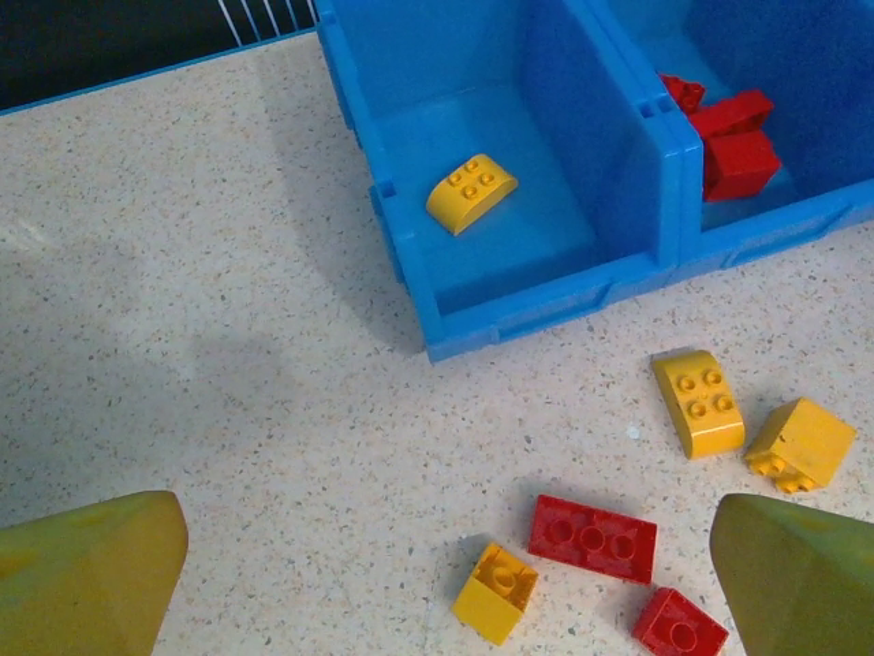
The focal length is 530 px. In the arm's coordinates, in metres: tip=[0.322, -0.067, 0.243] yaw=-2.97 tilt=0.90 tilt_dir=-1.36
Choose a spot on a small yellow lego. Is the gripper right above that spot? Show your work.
Small yellow lego: pixel (495, 591)
Going straight down, the gripper lands at: (464, 556)
Error right in the picture: about 0.016 m
Error up in the picture: about -0.017 m
Picture right, in the arm's axes = (cos(yaw), sin(yaw)) = (cos(-2.97), sin(-2.97)) = (-0.985, -0.171)
Picture up, in the arm's axes = (-sin(yaw), cos(yaw)) = (0.171, -0.985)
Move = error right * picture right + error up * picture up = 0.016 * (-0.985, -0.171) + (-0.017) * (0.171, -0.985) = (-0.019, 0.014) m
Goal = tip + move = (0.322, -0.067) + (-0.019, 0.014) = (0.303, -0.053) m
Distance to move = sqrt((-0.019)^2 + 0.014^2) = 0.024 m
Lined up (within 0.02 m)? 0.024 >= 0.02, so no
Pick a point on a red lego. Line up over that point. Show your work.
Red lego: pixel (591, 537)
Going straight down, the gripper lands at: (464, 556)
Error right in the picture: about 0.070 m
Error up in the picture: about 0.009 m
Picture right, in the arm's axes = (cos(yaw), sin(yaw)) = (cos(-2.97), sin(-2.97)) = (-0.985, -0.171)
Picture up, in the arm's axes = (-sin(yaw), cos(yaw)) = (0.171, -0.985)
Move = error right * picture right + error up * picture up = 0.070 * (-0.985, -0.171) + 0.009 * (0.171, -0.985) = (-0.067, -0.021) m
Goal = tip + move = (0.322, -0.067) + (-0.067, -0.021) = (0.255, -0.088) m
Distance to move = sqrt((-0.067)^2 + (-0.021)^2) = 0.070 m
Lined up before the move (within 0.02 m)? 0.070 >= 0.02, so no
